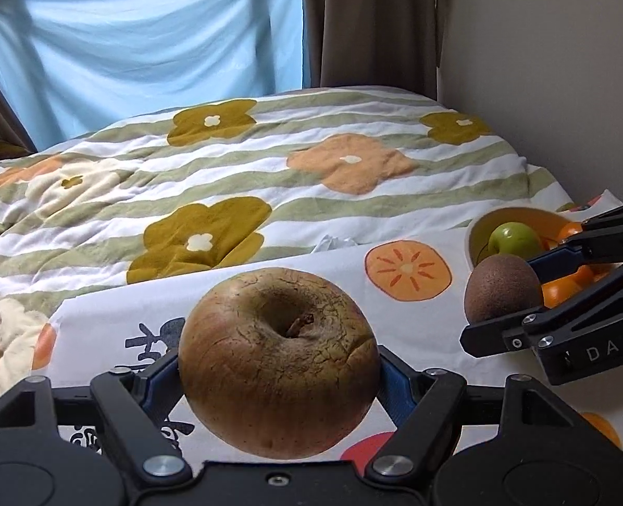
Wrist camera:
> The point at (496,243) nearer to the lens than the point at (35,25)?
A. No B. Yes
B
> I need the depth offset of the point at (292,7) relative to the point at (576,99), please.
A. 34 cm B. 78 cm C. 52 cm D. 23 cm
C
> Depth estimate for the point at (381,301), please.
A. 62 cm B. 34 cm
B
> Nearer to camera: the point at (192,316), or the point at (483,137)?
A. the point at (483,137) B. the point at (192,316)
B
